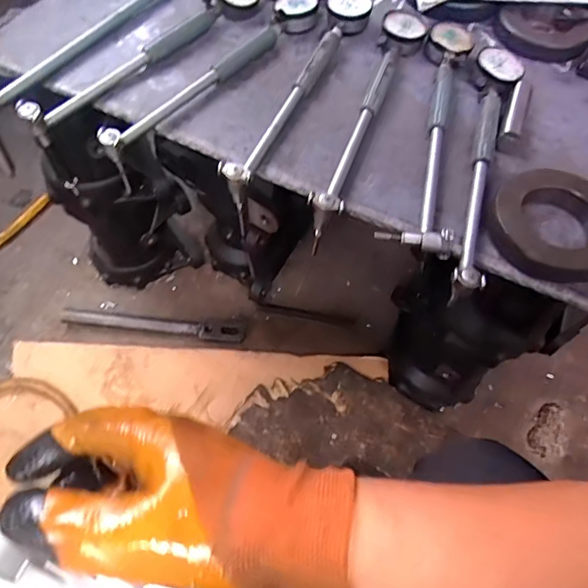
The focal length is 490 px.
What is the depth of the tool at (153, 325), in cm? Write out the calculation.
Edges: (61, 320), (246, 332)
Physical span parallel to the image plane ≈ 34.5 cm
Span in the image = √((246 − 61)² + (332 − 320)²) = 185 px
Distance from the camera = focal length × physical span / span in the image = 490 × 34.5 / 185 = 91.4 cm
